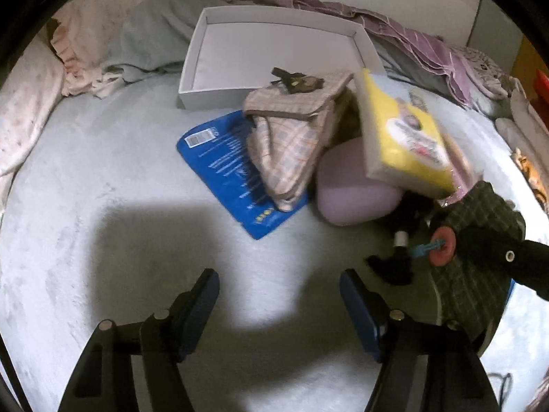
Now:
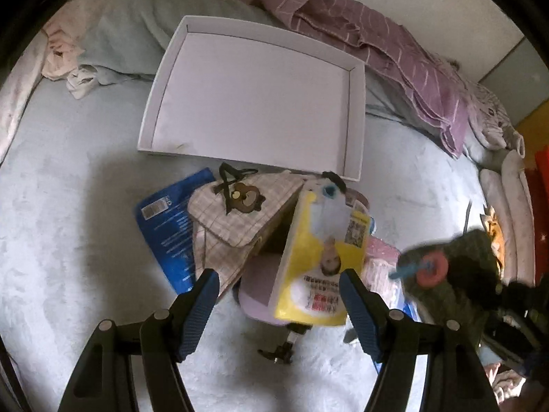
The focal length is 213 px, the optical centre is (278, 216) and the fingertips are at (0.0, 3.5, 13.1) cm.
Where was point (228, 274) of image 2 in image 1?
[303, 151]
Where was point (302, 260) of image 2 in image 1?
[385, 108]
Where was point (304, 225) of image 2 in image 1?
[371, 86]
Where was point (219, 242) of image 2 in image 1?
[286, 119]
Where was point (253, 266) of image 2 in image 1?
[328, 160]
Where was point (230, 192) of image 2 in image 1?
[289, 81]
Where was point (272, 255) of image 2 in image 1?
[346, 142]
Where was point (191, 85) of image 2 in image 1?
[221, 55]
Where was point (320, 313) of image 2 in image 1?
[428, 161]
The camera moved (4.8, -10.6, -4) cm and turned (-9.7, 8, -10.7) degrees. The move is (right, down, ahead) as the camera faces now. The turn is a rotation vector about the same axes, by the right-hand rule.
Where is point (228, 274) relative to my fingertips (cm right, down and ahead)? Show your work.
Match in image 1: (303, 151)
Lens distortion: small
With the camera's turn undone = (303, 151) rotated by (9.7, -8, 10.7) degrees = (290, 114)
Shift in y = 114 - 274 = -160 px
Pixels from centre = 114 - 216 = -102 px
Depth = (focal length × move down - pixels from centre × move ahead) / shift = (213 × (-10.6) - (-102) × (-4)) / (-160) = (-2257.8 - 408) / (-160) = -2665.8 / (-160) = 16.7 cm
Right of the camera ≈ -4.1 cm
Down from the camera ≈ 4.8 cm
Offset = (right, down, depth) - fingertips = (-4.1, 4.8, 16.7) - (0.0, 3.5, 13.1) = (-4.1, 1.3, 3.6) cm
Between the fingers? no
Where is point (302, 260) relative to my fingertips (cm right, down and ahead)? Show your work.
Match in image 1: (385, 108)
Lens distortion: too large to triangulate
Depth ≈ 14.8 cm
Right of the camera = (x - centre x) × depth / focal length = (302 - 278) × 14.8 / 213 = 1.7 cm
Down from the camera = (y - centre y) × depth / focal length = (260 - 216) × 14.8 / 213 = 3.1 cm
Offset = (right, down, depth) - fingertips = (1.7, 3.1, 14.8) - (0.0, 3.5, 13.1) = (1.7, -0.4, 1.7) cm
Between the fingers? no
